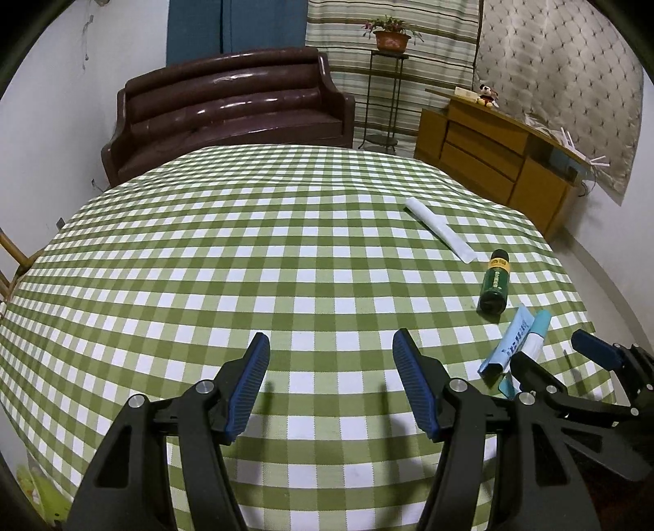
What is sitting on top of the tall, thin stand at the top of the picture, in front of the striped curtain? A potted plant
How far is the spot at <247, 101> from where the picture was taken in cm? 151.5cm
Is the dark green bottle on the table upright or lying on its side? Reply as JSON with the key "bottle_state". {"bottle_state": "upright"}
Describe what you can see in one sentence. My gripper's dark jaws with blue pads reach over a table with a green and white checked cloth holding a white roll, a dark green bottle and some tubes, with a brown sofa, a potted plant on a stand and a wooden desk behind it.
